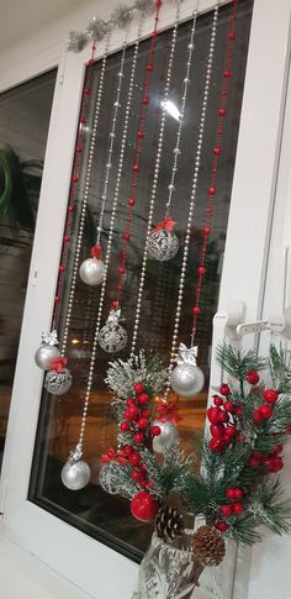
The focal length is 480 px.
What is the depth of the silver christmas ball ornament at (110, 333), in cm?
101.9
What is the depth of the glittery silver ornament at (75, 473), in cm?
103.0
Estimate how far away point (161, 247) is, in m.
0.945
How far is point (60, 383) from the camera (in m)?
1.113
